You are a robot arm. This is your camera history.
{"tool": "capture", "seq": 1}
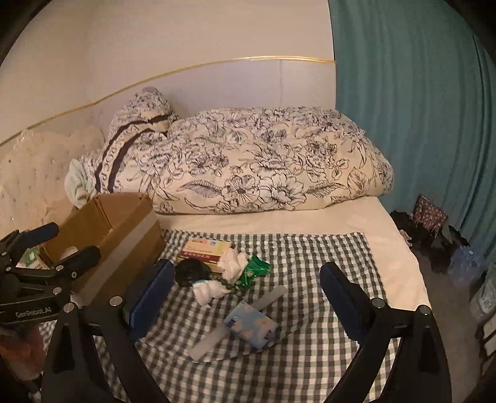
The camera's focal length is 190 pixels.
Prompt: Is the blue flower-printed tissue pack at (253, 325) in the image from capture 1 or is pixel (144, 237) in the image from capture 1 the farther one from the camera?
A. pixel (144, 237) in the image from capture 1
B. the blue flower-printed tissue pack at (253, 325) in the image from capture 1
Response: A

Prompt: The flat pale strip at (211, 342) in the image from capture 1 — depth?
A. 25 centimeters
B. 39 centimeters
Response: A

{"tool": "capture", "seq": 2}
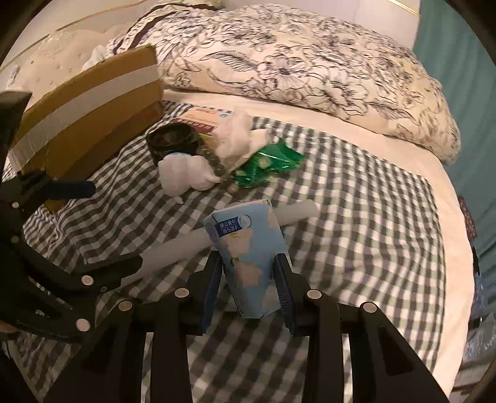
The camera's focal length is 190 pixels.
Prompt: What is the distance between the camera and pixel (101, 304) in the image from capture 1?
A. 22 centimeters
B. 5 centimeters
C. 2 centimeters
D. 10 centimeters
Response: A

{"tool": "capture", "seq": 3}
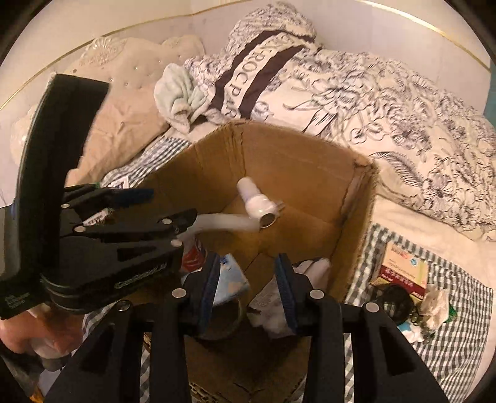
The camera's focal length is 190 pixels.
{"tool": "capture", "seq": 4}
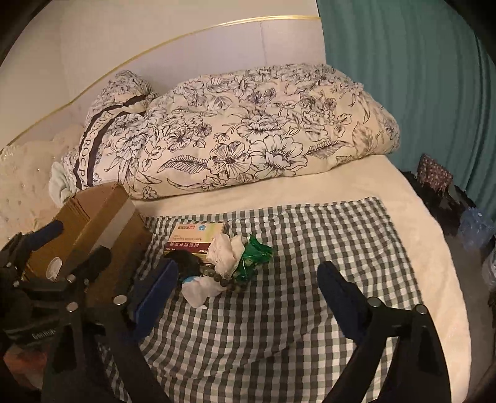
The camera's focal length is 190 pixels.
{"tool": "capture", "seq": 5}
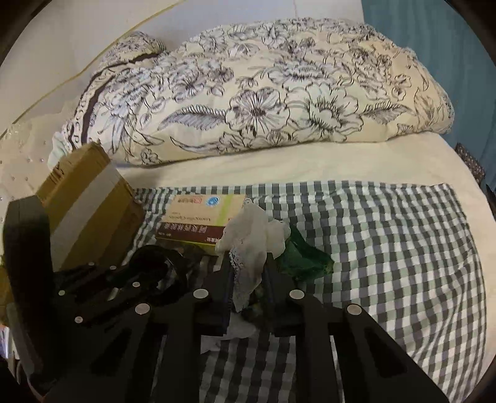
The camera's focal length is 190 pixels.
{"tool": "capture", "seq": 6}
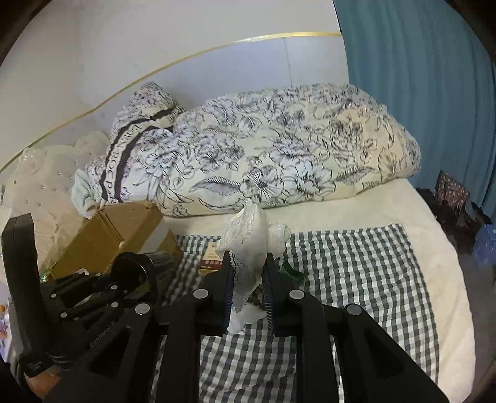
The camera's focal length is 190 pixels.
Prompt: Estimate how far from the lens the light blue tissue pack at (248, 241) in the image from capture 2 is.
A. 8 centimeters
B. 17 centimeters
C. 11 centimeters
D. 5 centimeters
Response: C

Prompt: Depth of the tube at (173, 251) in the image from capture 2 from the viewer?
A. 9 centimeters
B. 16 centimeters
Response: B

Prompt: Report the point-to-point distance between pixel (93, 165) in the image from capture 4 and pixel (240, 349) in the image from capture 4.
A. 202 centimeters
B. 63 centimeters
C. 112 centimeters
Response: B

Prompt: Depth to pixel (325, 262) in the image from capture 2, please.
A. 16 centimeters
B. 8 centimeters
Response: A

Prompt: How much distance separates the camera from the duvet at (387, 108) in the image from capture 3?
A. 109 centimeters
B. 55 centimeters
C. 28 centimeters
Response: C

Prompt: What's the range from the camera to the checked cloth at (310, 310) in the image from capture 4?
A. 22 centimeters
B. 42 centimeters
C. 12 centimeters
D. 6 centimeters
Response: A

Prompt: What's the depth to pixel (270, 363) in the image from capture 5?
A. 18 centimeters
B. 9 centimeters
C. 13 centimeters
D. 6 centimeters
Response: C

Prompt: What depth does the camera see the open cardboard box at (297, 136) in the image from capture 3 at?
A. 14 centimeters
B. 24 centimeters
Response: B

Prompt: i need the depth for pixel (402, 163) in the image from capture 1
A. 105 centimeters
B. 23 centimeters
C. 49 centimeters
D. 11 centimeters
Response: A

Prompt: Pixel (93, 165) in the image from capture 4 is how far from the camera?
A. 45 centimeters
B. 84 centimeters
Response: A

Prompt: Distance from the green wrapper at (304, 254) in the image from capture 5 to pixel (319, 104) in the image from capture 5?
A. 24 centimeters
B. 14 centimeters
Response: A

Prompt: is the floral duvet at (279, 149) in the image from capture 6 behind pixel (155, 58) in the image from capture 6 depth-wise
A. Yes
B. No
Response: B

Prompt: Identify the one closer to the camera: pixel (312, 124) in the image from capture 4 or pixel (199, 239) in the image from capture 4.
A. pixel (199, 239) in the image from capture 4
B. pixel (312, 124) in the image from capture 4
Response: A

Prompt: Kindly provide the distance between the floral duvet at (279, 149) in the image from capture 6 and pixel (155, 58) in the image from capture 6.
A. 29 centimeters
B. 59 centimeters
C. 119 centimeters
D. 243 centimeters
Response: C

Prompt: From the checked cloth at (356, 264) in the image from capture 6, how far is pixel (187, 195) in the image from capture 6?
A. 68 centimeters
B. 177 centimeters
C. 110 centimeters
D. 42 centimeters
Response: D

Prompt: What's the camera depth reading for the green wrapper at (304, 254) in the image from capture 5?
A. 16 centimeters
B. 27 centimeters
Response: A

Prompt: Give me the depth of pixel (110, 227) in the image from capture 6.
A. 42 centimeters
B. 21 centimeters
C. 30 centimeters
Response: A

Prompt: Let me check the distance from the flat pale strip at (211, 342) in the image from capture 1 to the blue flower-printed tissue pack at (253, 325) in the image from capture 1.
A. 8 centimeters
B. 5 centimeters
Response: A

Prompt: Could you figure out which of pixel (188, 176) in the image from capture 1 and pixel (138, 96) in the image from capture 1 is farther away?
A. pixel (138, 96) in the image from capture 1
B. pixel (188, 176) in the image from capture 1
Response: A

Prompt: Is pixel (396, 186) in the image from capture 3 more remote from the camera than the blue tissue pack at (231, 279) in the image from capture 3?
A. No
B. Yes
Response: B

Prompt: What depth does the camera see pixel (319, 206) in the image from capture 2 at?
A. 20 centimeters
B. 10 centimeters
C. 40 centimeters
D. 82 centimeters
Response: A

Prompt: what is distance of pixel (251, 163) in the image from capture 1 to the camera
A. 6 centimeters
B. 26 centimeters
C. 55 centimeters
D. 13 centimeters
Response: C

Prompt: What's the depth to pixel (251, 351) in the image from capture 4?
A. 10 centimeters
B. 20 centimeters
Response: B

